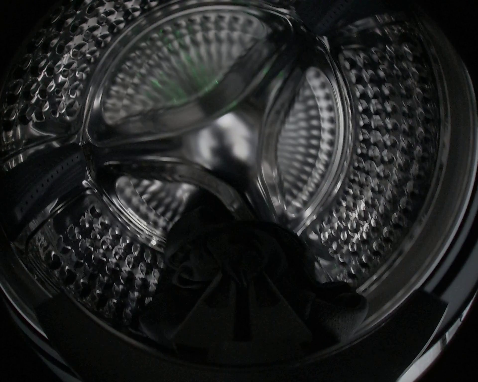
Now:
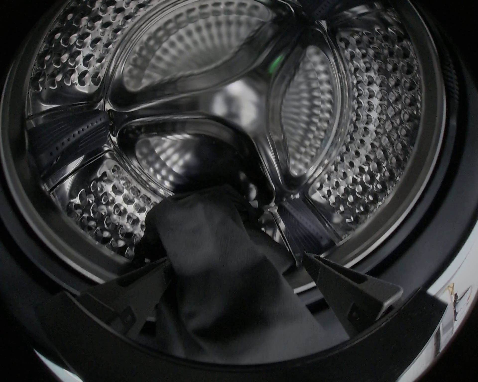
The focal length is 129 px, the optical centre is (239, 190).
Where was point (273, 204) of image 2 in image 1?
hidden
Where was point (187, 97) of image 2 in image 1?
[169, 136]
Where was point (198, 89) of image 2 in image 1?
[182, 127]
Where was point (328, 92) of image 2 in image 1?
[330, 121]
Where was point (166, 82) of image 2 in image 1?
[146, 114]
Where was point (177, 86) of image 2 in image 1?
[158, 120]
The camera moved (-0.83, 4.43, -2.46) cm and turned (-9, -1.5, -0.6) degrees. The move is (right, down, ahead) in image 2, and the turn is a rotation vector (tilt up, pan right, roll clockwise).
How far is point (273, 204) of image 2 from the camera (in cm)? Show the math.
In image 1: hidden, so can't triangulate
Depth ≈ 30.0 cm
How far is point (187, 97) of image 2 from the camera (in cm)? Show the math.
In image 1: (169, 136)
Lens distortion: too large to triangulate
Depth ≈ 16.4 cm
